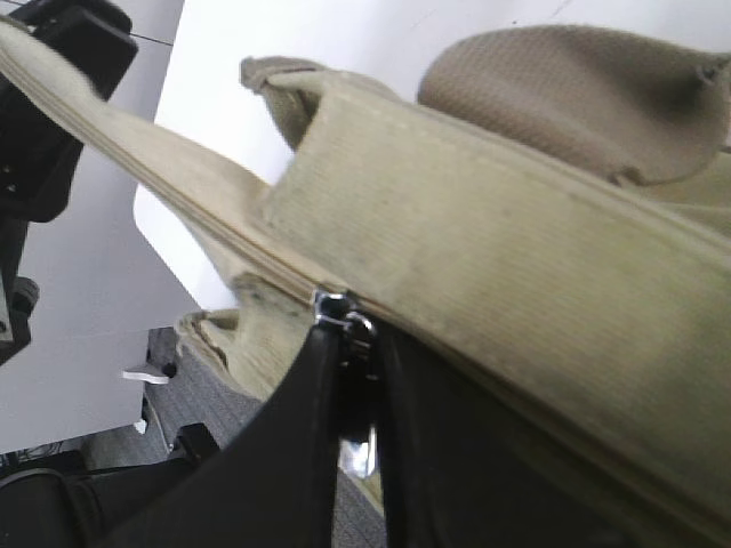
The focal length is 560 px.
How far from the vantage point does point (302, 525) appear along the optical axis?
5.8cm

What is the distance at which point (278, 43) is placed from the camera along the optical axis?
1.449 ft

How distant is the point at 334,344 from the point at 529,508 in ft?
0.172

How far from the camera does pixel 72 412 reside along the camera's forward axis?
214.1cm

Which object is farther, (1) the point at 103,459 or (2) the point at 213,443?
(1) the point at 103,459

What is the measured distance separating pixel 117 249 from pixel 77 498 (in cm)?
43.7

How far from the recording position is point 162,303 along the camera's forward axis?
94.4cm

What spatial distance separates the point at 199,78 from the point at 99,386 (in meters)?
1.981

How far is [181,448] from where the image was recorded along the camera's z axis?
1.771 ft

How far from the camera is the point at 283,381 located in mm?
95

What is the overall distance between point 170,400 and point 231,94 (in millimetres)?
2015

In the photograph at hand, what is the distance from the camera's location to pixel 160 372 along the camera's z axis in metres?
2.248

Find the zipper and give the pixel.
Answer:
(206, 217)

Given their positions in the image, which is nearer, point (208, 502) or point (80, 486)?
point (208, 502)

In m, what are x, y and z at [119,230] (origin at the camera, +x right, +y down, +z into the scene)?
(-0.355, -0.033, 0.804)

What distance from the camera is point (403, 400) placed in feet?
0.286

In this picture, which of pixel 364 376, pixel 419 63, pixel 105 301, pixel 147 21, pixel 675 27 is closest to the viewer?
pixel 364 376

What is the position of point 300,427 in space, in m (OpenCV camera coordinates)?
(-0.010, 0.025, 0.080)
